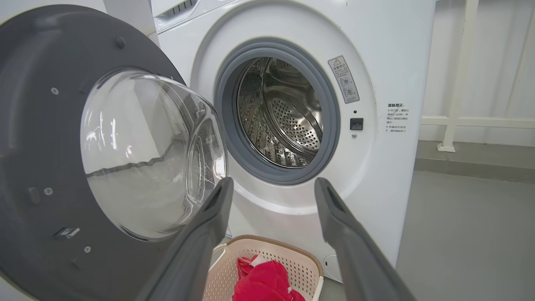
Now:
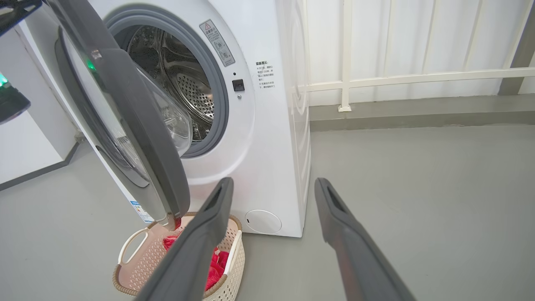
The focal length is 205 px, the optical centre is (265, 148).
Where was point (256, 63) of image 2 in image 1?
[389, 105]
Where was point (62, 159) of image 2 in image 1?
[159, 155]
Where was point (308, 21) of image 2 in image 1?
hidden
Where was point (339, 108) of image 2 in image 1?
[439, 147]
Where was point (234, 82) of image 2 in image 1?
[352, 120]
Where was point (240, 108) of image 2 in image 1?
[352, 147]
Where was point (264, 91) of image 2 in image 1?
[390, 134]
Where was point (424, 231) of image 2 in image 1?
out of view
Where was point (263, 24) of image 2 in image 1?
[409, 65]
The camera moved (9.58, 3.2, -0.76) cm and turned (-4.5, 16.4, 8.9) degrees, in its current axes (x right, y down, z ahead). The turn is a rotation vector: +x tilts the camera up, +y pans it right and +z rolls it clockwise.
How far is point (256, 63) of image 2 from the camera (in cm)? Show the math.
Match in image 1: (389, 105)
Lens distortion: small
Without the rotation = (389, 105) rotated by (4.5, -16.4, -8.9) degrees = (313, 81)
Parallax in x = 313 − 256 = 57 px
Pixels from centre = 313 − 265 = 48 px
Depth = (focal length × move right − pixels from centre × move ahead) / parallax = (205 × 9.58 − 48 × (-0.76)) / 57 = (1963.9 − (-36.48)) / 57 = 2000.38 / 57 = 35.1 cm
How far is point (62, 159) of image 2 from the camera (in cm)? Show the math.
Match in image 1: (159, 155)
Lens distortion: too large to triangulate
Depth by eye ≈ 135.8 cm
